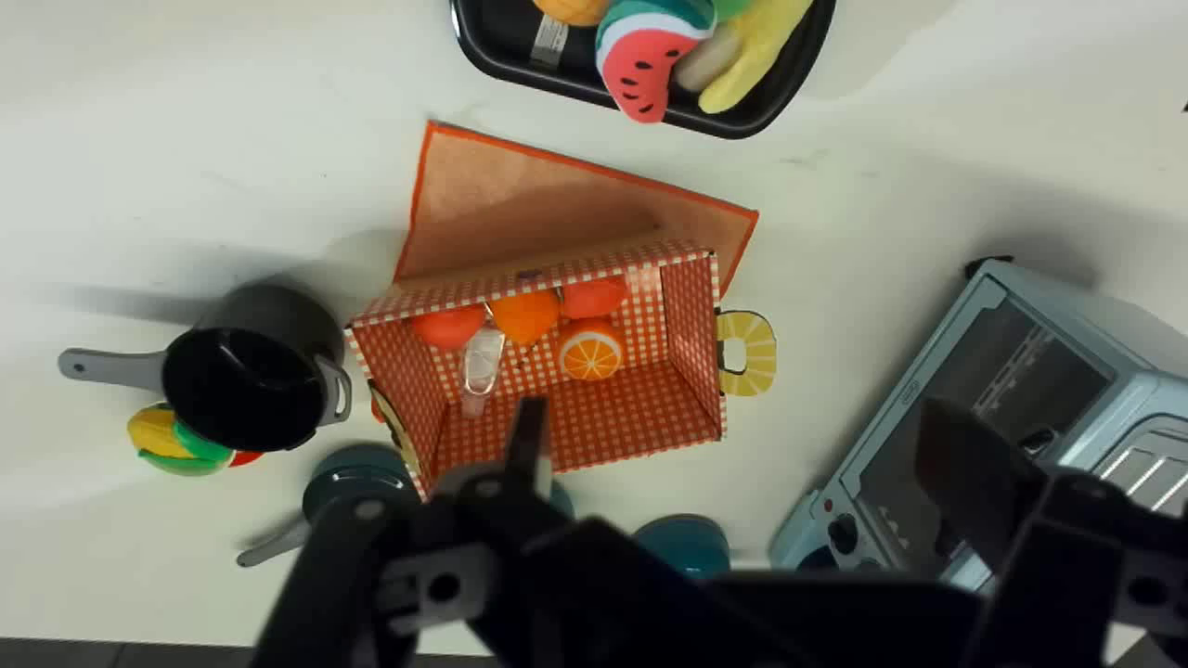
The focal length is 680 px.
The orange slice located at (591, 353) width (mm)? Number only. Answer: 54
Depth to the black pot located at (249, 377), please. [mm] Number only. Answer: 579
